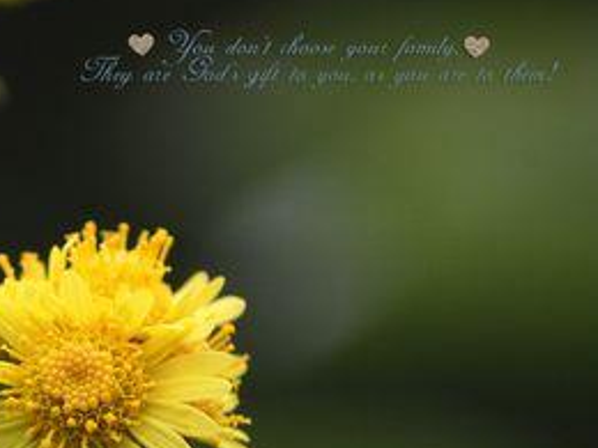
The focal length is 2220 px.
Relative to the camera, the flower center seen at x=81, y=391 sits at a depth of 0.20 m.
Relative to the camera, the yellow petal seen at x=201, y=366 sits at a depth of 0.19 m.
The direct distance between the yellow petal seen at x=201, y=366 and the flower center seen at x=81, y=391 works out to 0.01 m.
